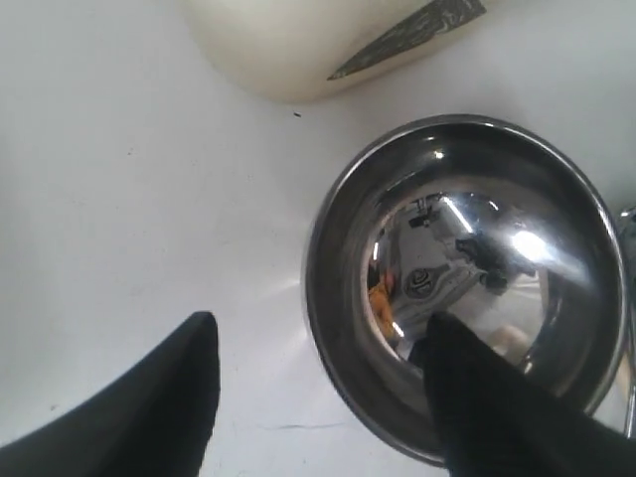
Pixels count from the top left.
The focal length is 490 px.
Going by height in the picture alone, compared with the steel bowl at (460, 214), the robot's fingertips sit lower.
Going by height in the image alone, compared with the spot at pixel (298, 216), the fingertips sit lower.
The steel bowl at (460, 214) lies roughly 3.8 inches from the fingertips.
